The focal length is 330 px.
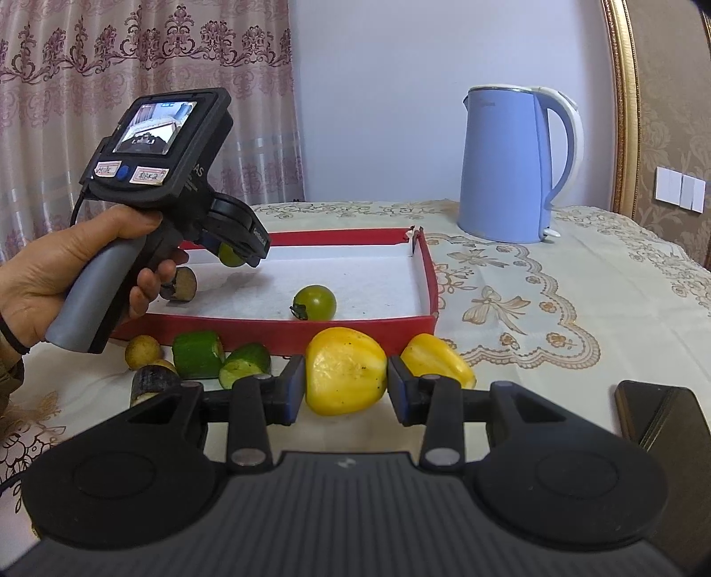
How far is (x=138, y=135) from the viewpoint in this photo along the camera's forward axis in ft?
0.540

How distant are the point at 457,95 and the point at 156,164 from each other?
106.6cm

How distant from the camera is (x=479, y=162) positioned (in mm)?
427

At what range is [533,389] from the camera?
18.1 cm

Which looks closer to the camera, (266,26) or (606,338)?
(606,338)

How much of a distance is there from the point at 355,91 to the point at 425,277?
110.6 cm

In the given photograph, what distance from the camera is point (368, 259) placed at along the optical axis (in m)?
0.376

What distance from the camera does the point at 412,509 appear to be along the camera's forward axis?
4.3cm

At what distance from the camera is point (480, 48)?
0.799 m

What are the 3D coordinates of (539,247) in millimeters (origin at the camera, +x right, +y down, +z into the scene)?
(272, -49, 409)

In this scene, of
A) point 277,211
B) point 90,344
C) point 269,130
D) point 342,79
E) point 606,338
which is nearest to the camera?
point 90,344

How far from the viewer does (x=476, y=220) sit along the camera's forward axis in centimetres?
45.4

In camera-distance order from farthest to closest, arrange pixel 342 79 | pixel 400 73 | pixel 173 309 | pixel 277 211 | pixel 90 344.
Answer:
1. pixel 342 79
2. pixel 400 73
3. pixel 277 211
4. pixel 173 309
5. pixel 90 344

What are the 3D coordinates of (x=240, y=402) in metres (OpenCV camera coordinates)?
(-0.027, 0.031, 0.078)

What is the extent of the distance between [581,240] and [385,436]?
45.6 cm

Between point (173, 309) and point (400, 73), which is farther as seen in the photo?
point (400, 73)

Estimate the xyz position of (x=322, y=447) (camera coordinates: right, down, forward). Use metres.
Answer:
(-0.013, 0.088, 0.160)

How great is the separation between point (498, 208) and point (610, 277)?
185mm

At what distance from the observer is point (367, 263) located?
36.9 centimetres

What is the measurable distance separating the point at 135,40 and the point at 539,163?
115.6cm

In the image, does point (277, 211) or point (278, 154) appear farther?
point (278, 154)

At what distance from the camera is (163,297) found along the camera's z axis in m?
0.302

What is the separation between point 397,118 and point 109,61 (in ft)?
3.406
